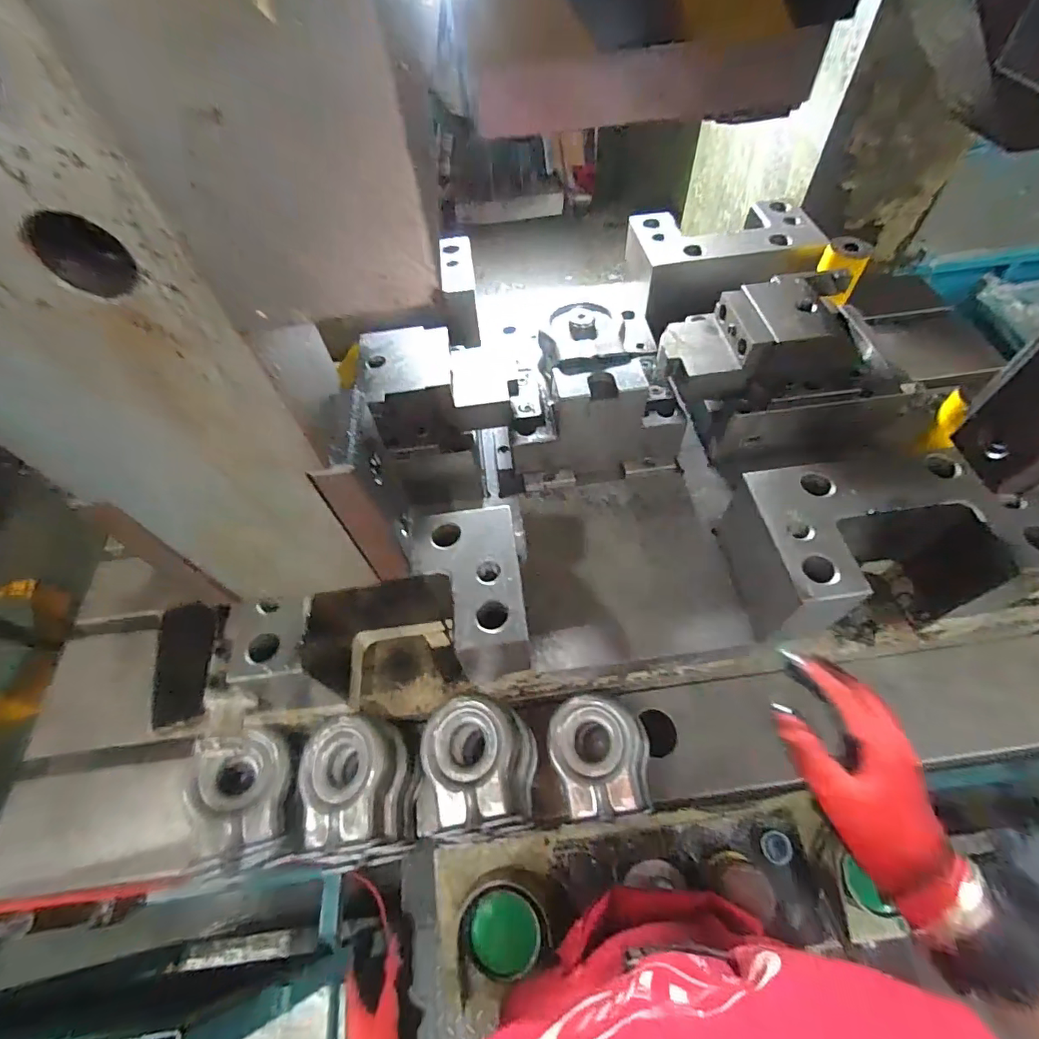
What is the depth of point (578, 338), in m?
0.542
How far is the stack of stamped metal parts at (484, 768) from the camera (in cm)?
49.8
